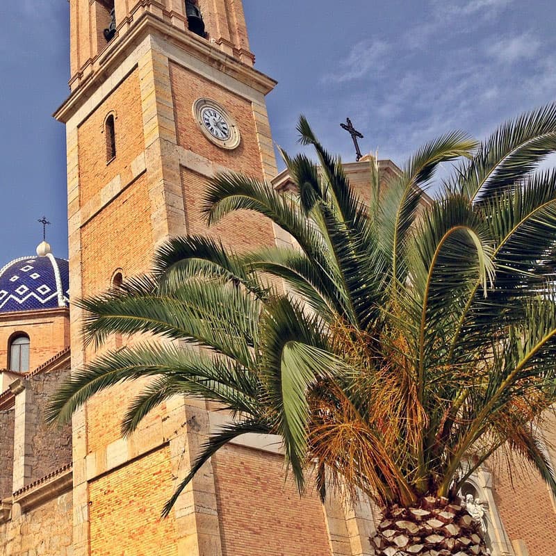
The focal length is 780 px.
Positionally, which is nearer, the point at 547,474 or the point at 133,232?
the point at 547,474

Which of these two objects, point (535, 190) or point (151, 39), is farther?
point (151, 39)

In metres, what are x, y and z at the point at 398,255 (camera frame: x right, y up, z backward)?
(1.18, 0.22, -7.59)

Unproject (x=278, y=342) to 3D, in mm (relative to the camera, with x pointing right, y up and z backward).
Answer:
(3, -489, -5918)

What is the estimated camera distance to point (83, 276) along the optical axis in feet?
49.1

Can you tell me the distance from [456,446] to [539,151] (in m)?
2.85

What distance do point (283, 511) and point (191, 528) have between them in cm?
174

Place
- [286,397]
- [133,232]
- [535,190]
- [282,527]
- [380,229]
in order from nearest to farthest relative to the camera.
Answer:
[286,397] < [535,190] < [380,229] < [282,527] < [133,232]

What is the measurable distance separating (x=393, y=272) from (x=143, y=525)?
610cm

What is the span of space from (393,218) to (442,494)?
263 cm

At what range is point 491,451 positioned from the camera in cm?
738

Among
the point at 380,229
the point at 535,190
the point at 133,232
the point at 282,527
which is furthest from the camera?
the point at 133,232

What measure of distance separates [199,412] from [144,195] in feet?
14.6

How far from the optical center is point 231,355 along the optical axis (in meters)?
7.20

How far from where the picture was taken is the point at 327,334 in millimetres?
7539

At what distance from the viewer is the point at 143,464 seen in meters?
11.7

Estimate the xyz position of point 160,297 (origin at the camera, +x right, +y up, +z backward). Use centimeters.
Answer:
(-112, -19, -746)

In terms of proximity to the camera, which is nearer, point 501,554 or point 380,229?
point 380,229

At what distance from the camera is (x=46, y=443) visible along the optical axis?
1530 centimetres

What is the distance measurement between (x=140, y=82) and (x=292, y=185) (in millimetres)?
3579

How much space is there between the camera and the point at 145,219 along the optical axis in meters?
13.6

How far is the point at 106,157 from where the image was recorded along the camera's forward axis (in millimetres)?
15539

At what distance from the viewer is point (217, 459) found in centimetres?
1127
